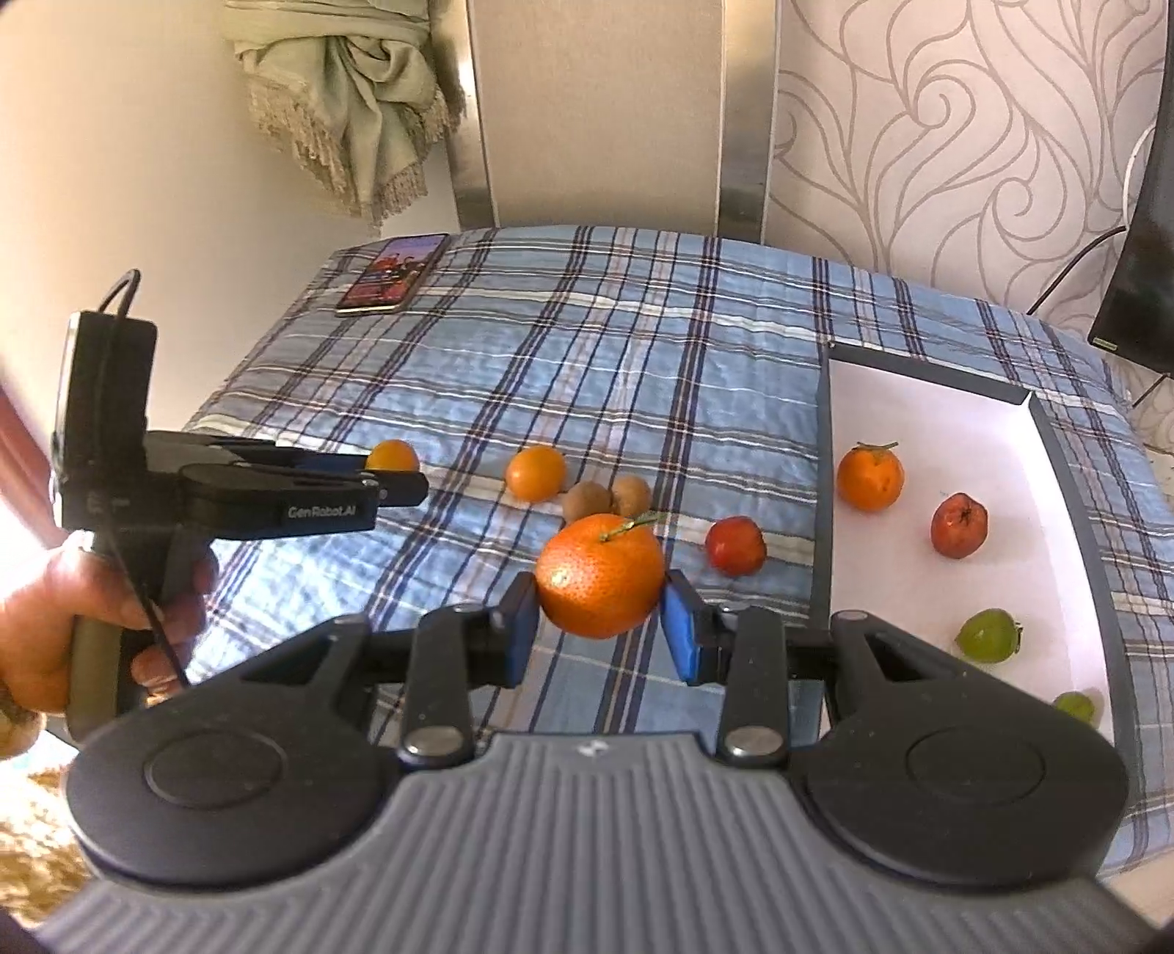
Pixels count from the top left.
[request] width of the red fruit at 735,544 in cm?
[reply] 2.8 cm
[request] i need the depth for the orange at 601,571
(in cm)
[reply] 12.6 cm
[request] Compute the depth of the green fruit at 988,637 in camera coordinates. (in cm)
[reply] 19.6 cm
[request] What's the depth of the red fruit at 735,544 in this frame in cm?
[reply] 25.2 cm
